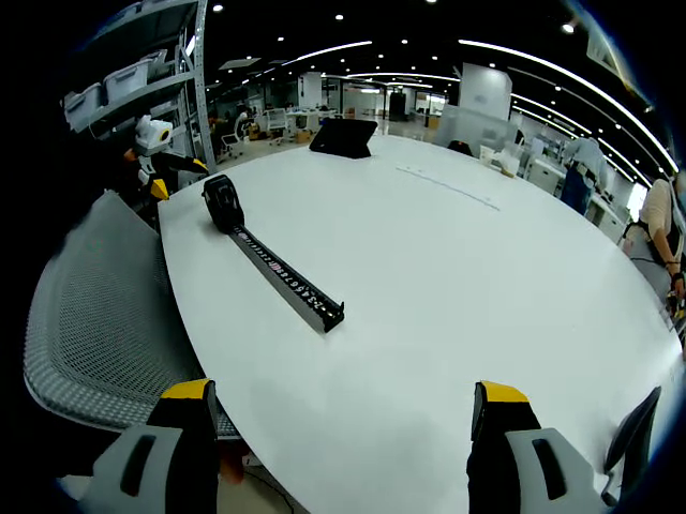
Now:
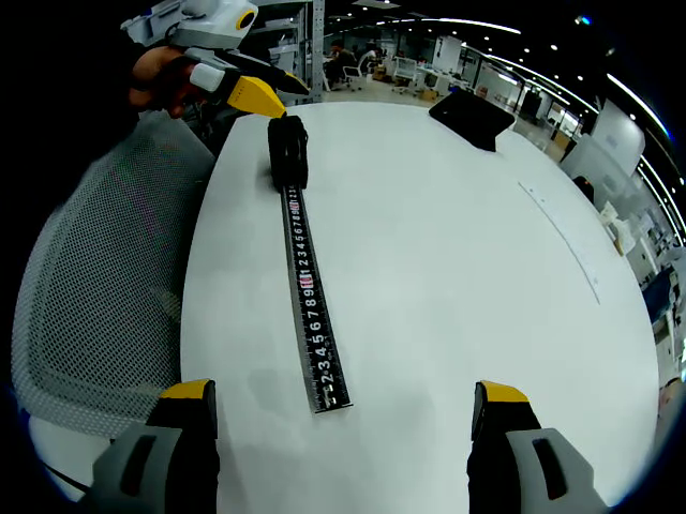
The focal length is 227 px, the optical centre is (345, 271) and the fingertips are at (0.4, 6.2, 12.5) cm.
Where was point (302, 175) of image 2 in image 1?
[240, 217]
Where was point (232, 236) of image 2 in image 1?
[205, 270]
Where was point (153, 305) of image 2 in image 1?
[159, 333]
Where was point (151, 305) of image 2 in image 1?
[158, 333]
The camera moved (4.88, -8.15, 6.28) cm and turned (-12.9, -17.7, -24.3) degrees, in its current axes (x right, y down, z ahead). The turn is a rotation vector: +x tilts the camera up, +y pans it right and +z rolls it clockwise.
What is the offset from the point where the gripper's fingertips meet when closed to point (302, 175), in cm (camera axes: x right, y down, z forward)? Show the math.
Same point in image 1: (240, 217)
Lens distortion: too large to triangulate
Estimated depth ≈ 25.1 cm
Right of the camera ≈ -5.1 cm
Down from the camera ≈ -11.5 cm
Offset = (right, down, depth) − fingertips = (-5.1, -11.5, 25.1) − (0.4, 6.2, 12.5) = (-5.5, -17.7, 12.6) cm
Between the fingers? no
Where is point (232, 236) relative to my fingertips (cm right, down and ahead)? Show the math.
Same point in image 1: (205, 270)
Lens distortion: too large to triangulate
Estimated depth ≈ 21.7 cm
Right of the camera ≈ -11.9 cm
Down from the camera ≈ -3.7 cm
Offset = (right, down, depth) − fingertips = (-11.9, -3.7, 21.7) − (0.4, 6.2, 12.5) = (-12.3, -9.9, 9.2) cm
Between the fingers? no
